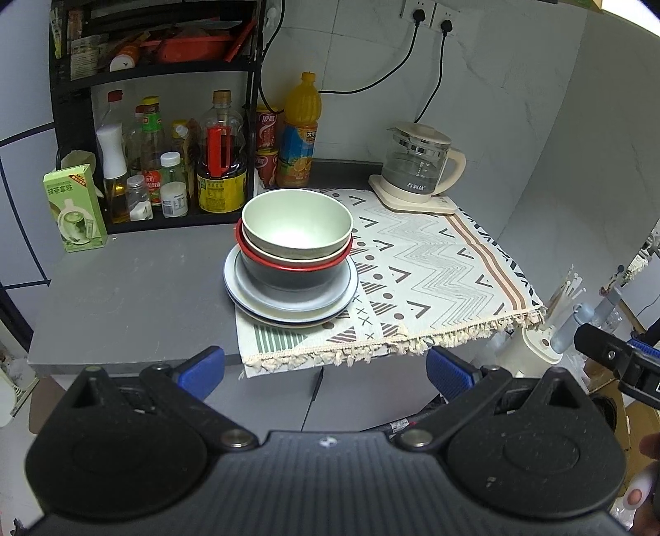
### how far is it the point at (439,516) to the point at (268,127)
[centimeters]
I get 69.6 centimeters.

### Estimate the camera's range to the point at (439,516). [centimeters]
It's about 3.7 centimeters away.

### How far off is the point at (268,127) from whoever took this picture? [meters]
0.611 meters, roughly.

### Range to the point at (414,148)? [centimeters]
Roughly 64.0 centimeters.

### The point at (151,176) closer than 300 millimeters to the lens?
no

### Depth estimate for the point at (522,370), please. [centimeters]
It's 91.2 centimeters away.

